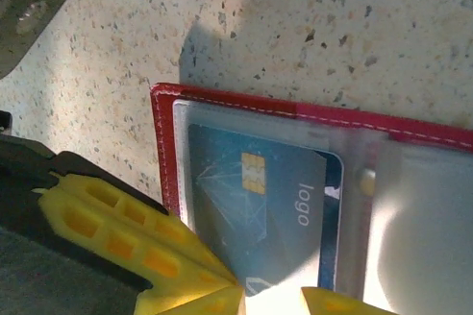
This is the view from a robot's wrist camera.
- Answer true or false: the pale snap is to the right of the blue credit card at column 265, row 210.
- True
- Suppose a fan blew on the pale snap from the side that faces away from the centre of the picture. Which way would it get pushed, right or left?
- Left
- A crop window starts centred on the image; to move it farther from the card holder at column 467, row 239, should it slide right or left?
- Left
